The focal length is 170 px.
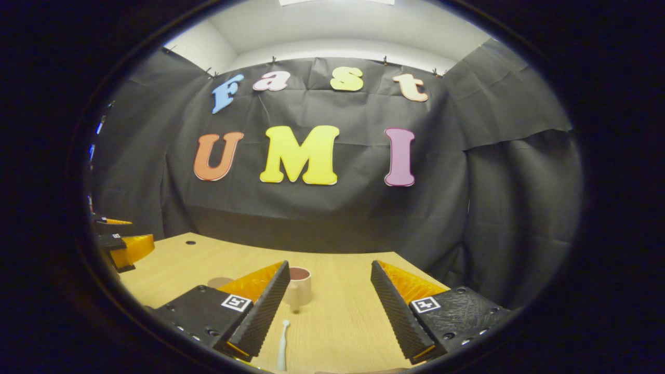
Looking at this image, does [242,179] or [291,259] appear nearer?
[291,259]

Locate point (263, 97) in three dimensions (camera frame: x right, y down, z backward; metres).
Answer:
(-0.401, -0.602, -0.735)

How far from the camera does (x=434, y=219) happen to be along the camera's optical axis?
0.711 metres

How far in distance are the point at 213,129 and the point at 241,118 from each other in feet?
0.628

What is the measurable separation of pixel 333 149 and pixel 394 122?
0.360 meters

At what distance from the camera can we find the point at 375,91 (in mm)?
785

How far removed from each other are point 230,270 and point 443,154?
3.599 ft

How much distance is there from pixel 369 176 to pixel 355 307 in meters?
0.578

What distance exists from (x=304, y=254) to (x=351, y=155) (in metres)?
0.547

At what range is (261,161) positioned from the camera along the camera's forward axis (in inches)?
28.06

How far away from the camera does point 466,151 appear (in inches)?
26.67

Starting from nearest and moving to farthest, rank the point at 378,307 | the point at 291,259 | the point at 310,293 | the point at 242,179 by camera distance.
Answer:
the point at 378,307 → the point at 310,293 → the point at 291,259 → the point at 242,179

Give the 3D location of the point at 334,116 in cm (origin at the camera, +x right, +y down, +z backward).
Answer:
(0.2, -42.6, -75.5)

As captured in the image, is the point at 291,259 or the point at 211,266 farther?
the point at 291,259

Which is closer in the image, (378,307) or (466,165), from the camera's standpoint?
(378,307)

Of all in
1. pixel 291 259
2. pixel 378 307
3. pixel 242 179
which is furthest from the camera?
pixel 242 179

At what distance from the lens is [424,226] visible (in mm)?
715

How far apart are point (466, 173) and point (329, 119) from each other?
80.6cm

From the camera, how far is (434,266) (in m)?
0.705

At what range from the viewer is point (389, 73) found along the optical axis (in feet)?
2.641

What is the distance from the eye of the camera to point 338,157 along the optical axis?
2.408 feet

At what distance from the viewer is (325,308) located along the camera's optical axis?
0.317 meters

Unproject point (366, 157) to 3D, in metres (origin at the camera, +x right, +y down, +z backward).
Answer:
(0.146, -0.174, -0.728)
